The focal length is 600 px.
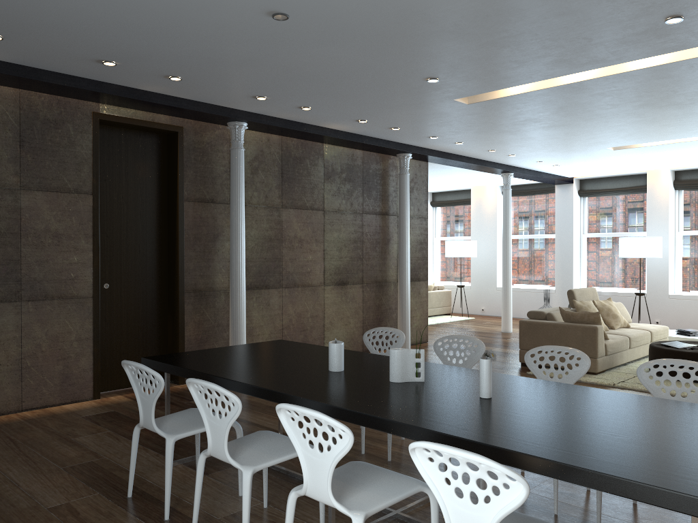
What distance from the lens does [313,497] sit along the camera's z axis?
244cm

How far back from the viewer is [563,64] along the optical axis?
501cm

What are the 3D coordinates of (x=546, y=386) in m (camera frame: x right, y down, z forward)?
(1.03, 0.65, 3.14)

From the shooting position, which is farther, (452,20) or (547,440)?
(452,20)

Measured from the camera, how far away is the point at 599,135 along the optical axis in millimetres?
7986

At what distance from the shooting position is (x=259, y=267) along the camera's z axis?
7.31 m

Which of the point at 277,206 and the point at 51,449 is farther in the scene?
the point at 277,206

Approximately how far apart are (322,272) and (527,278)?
7097 millimetres

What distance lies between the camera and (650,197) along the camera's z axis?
11.5m

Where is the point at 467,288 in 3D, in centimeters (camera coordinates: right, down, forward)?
(281, 64, 1435)

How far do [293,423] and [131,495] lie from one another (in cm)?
167

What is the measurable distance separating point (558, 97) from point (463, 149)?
304 cm

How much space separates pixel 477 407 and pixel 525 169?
29.8 feet

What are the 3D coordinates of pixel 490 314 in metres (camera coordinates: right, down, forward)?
(3.26, 1.23, 13.92)

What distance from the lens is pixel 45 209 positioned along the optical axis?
5568mm

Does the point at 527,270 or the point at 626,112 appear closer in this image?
the point at 626,112

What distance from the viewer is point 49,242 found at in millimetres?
5594

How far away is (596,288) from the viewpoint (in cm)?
1249

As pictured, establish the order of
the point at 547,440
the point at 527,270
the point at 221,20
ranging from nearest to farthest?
the point at 547,440 < the point at 221,20 < the point at 527,270

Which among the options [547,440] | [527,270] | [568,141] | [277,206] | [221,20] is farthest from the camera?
[527,270]

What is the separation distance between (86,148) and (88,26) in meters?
1.89

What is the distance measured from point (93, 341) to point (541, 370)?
4.24m

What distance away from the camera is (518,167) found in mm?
10893
